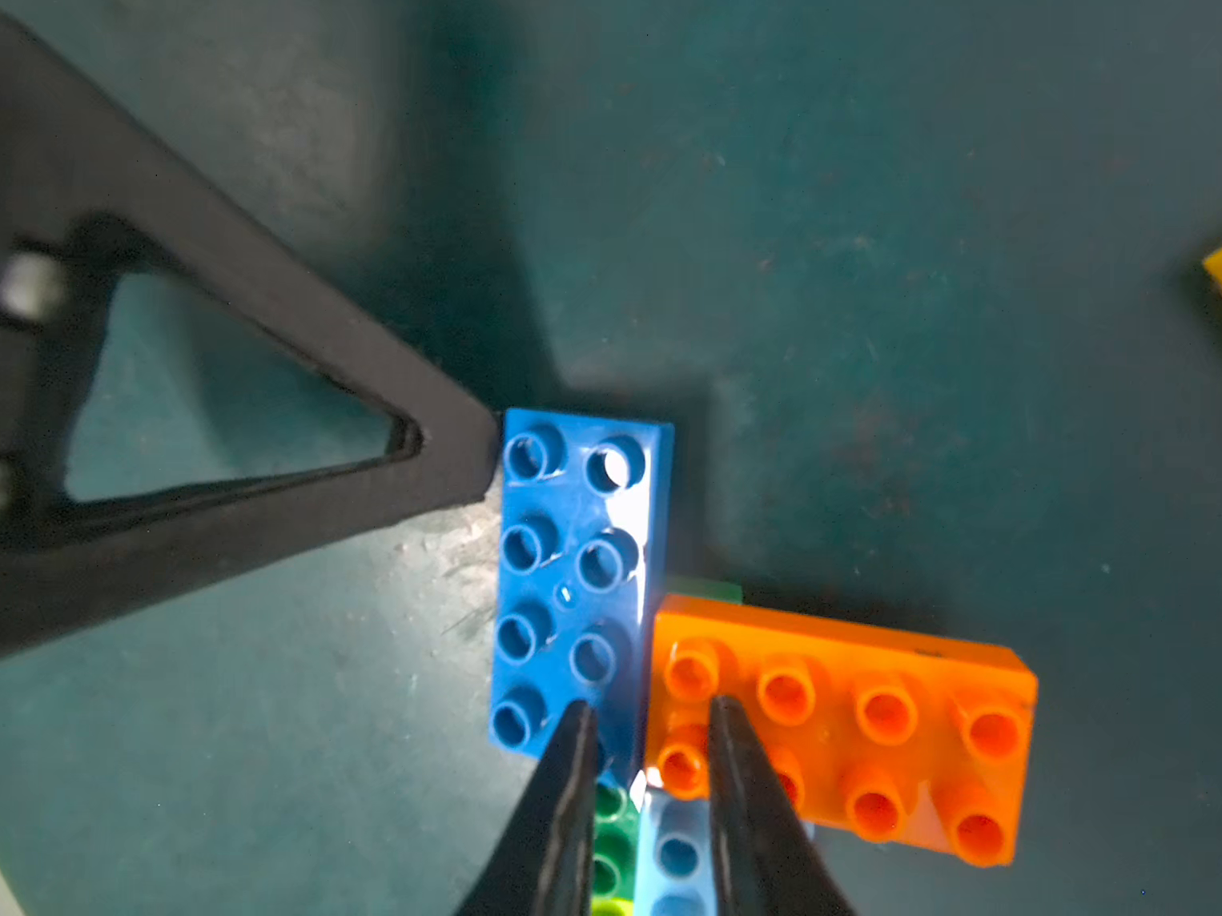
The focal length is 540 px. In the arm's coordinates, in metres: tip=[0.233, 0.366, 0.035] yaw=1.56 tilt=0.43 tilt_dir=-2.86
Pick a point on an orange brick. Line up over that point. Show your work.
Orange brick: pixel (857, 745)
Where the gripper would land: (634, 732)
Gap right in the image ≈ 0.038 m
Gap up in the image ≈ 0.001 m
Image right, in the arm's axes = (cos(yaw), sin(yaw)) = (cos(1.56), sin(1.56)) = (0.011, 1.000)
Image up, in the arm's axes = (-sin(yaw), cos(yaw)) = (-1.000, 0.011)
Move = gap right * image right + gap up * image up = 0.038 * (0.011, 1.000) + 0.001 * (-1.000, 0.011) = (-0.001, 0.038) m
Target = tip + move = (0.233, 0.366) + (-0.001, 0.038) = (0.232, 0.404) m
Length of the move = sqrt((-0.001)^2 + 0.038^2) = 0.038 m
Lined up before moving (within 0.02 m)? 0.038 >= 0.02, so no
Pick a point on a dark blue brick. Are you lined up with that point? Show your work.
Dark blue brick: pixel (574, 570)
Where the gripper would land: (634, 732)
Gap right in the image ≈ -0.011 m
Gap up in the image ≈ 0.028 m
Image right, in the arm's axes = (cos(yaw), sin(yaw)) = (cos(1.56), sin(1.56)) = (0.011, 1.000)
Image up, in the arm's axes = (-sin(yaw), cos(yaw)) = (-1.000, 0.011)
Move = gap right * image right + gap up * image up = -0.011 * (0.011, 1.000) + 0.028 * (-1.000, 0.011) = (-0.028, -0.011) m
Target = tip + move = (0.233, 0.366) + (-0.028, -0.011) = (0.205, 0.355) m
Length of the move = sqrt((-0.028)^2 + (-0.011)^2) = 0.030 m
Lined up (within 0.02 m)? 0.030 >= 0.02, so no
